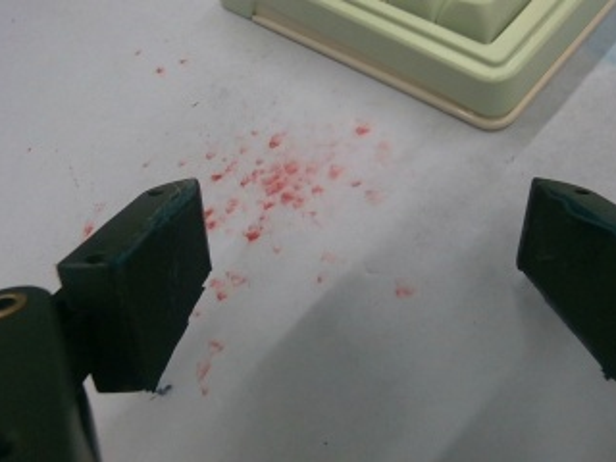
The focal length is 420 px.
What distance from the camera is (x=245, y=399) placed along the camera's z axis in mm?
115

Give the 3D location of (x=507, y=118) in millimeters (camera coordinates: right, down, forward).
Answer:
(59, -33, 118)

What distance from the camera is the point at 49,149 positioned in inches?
7.84

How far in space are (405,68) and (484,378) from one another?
9.4cm

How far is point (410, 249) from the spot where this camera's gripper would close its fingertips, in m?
0.020

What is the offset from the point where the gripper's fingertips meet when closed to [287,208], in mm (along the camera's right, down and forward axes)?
(-20, -3, 30)

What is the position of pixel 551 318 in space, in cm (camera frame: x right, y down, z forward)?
(5.8, 2.1, 9.5)

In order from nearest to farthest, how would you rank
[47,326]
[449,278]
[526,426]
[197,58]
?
[47,326]
[526,426]
[449,278]
[197,58]

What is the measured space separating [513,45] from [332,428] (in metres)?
0.110

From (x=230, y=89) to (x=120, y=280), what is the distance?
0.402 feet

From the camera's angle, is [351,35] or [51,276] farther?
[51,276]

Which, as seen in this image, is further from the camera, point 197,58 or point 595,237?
point 197,58

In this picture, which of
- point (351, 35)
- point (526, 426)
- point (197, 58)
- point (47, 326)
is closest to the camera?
point (47, 326)

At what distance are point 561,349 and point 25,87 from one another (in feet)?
0.886

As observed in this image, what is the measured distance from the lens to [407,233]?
0.118 m

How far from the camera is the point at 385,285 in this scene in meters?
0.114

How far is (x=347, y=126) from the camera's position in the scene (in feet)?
0.470

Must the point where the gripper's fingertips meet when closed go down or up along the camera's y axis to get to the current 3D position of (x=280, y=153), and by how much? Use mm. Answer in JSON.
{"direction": "up", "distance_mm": 23}

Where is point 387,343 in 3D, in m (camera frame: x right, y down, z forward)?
(0.021, 0.029, 0.107)

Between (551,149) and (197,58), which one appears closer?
(551,149)

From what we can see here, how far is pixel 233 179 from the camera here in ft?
0.495

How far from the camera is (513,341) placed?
0.315ft

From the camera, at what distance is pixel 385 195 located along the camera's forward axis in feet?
0.413

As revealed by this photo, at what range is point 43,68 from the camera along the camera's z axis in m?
0.235

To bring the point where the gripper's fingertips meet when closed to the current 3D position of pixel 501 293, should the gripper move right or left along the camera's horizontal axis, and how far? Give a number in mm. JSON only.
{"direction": "right", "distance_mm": 35}

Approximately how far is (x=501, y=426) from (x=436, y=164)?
0.073m

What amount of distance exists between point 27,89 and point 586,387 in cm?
27.5
